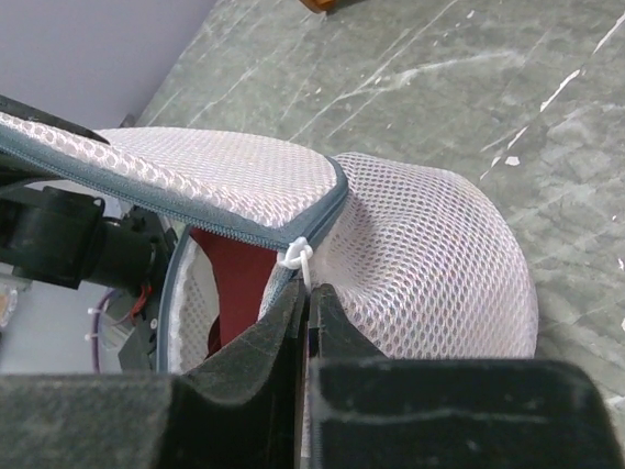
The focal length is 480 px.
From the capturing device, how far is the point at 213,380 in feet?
0.24

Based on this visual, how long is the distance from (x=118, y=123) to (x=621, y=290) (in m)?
0.67

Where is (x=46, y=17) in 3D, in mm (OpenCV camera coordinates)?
(-322, -264, 585)

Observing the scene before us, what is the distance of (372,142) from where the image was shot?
36.2 cm

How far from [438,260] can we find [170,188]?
0.300 feet

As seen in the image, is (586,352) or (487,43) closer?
(586,352)

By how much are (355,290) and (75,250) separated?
1.143ft

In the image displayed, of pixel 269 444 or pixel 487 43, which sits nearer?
pixel 269 444

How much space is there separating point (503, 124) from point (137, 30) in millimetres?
530

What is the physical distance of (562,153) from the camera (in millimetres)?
261

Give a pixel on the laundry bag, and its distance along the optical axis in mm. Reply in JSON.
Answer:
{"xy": [430, 257], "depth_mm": 165}

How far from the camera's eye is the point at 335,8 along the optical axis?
1.481 feet

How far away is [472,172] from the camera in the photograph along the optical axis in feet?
0.97

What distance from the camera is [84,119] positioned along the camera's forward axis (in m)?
0.68

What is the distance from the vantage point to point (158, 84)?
69.1cm

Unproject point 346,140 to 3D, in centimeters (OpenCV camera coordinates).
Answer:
(2.8, -7.6, 38.4)

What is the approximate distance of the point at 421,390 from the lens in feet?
0.11
